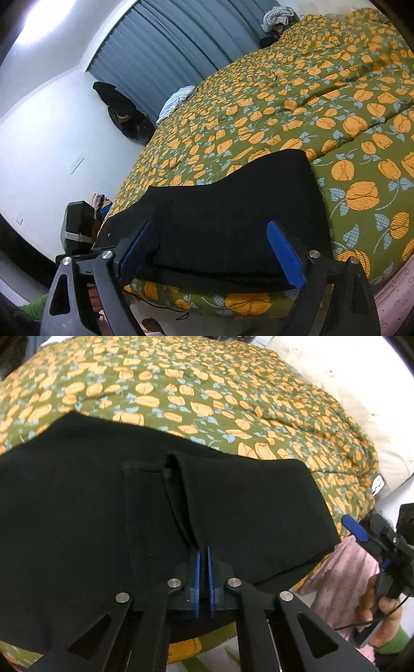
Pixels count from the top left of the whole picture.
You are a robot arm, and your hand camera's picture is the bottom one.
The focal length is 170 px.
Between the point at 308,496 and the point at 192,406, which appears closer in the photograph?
the point at 308,496

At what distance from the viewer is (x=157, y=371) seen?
0.285m

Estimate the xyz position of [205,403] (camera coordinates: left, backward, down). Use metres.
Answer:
(0.002, -0.307, -0.209)

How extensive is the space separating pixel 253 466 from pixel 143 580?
0.606ft

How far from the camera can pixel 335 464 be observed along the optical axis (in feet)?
1.493

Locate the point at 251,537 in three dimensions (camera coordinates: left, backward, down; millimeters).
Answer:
(-43, -153, 32)

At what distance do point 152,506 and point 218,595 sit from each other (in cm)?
9.2

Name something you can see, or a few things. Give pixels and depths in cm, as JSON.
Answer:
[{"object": "black pants", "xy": [150, 517], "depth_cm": 13.1}, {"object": "flowered bedspread", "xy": [204, 394], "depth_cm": 32.1}]

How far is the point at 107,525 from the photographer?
11.6 centimetres

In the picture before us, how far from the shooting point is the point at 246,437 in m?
0.281

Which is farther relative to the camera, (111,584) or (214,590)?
(111,584)

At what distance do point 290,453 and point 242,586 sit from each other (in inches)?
13.49

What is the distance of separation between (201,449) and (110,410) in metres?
0.161

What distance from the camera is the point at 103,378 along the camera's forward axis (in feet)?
0.723

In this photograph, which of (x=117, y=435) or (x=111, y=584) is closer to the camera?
(x=111, y=584)

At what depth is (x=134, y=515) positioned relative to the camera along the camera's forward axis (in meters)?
0.127

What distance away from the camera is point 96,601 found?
91 mm

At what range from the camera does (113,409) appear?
0.664ft
